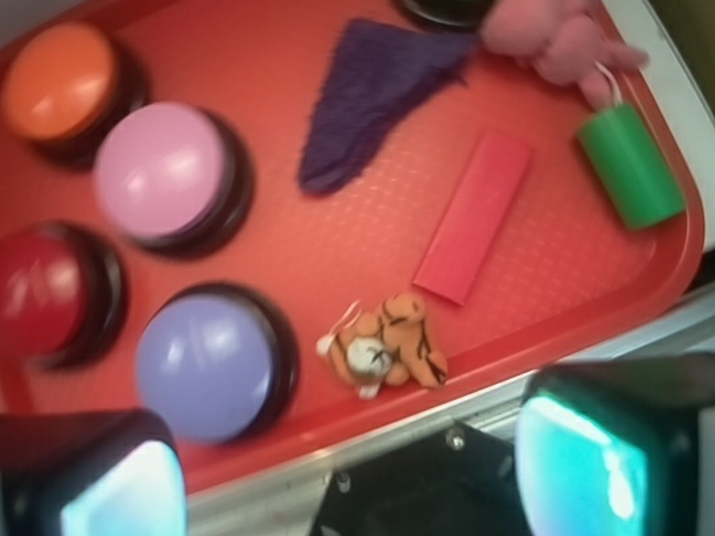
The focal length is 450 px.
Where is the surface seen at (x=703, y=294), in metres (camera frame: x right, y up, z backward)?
(0.189, -0.014, -0.233)

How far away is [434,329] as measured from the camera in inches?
9.38

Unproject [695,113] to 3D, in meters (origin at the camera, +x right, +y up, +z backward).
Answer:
(0.199, 0.091, -0.249)

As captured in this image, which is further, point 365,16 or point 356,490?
point 365,16

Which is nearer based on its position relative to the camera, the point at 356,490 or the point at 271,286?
the point at 356,490

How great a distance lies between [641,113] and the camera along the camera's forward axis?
0.755ft

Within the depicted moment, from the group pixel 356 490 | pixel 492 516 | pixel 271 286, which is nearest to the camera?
pixel 492 516

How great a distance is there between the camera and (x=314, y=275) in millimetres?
245

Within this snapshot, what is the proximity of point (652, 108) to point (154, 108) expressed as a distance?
263 millimetres

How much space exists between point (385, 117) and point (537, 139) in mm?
86

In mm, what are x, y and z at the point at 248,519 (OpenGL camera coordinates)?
(-59, -136, -231)

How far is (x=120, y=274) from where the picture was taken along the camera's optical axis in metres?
0.250

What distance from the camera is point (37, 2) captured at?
26.0 centimetres

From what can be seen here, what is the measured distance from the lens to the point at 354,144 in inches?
9.28

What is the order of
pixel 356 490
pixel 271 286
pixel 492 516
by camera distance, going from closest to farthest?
pixel 492 516 < pixel 356 490 < pixel 271 286

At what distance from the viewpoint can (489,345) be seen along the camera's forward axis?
0.768 feet

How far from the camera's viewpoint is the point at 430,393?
0.733 ft

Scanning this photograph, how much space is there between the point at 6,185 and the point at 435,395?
29.2 centimetres

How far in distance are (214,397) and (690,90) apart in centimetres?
31.9

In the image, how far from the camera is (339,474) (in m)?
0.219

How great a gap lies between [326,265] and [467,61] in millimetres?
143

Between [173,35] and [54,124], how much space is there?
91 mm

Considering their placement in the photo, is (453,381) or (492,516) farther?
(453,381)
